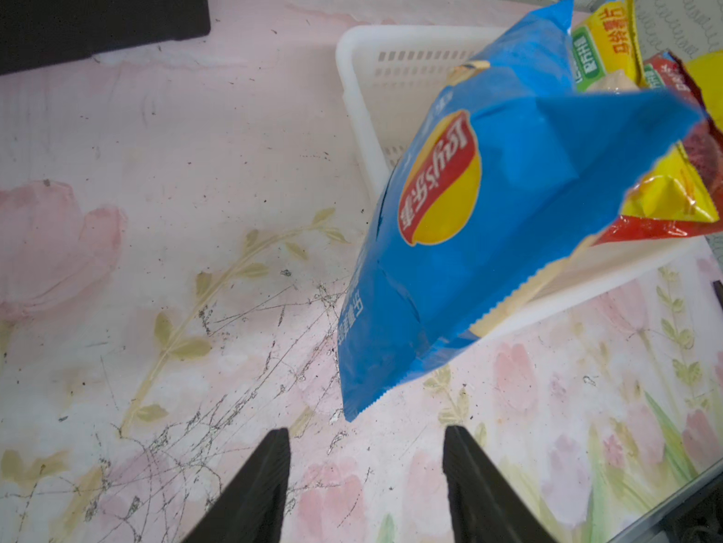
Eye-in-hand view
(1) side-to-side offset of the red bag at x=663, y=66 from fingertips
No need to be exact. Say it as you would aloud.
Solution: Twenty-six centimetres to the right.
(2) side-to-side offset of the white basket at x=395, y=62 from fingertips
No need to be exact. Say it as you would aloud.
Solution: Three centimetres to the right.
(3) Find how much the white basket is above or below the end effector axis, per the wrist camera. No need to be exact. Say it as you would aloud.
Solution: Twelve centimetres up.
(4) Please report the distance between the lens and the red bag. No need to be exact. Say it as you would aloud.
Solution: Twenty-seven centimetres.
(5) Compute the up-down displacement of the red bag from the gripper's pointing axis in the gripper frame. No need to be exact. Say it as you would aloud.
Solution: Eleven centimetres up.
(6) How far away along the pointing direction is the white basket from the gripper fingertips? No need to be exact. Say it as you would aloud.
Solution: Twenty-nine centimetres.
